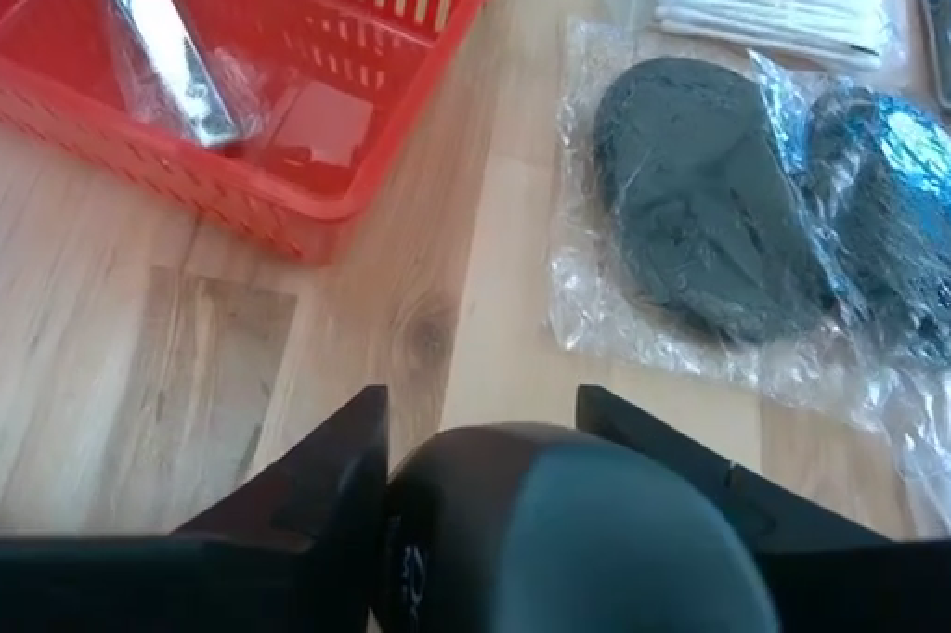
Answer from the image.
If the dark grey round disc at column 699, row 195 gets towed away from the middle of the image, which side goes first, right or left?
right

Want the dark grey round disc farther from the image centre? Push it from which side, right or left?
left

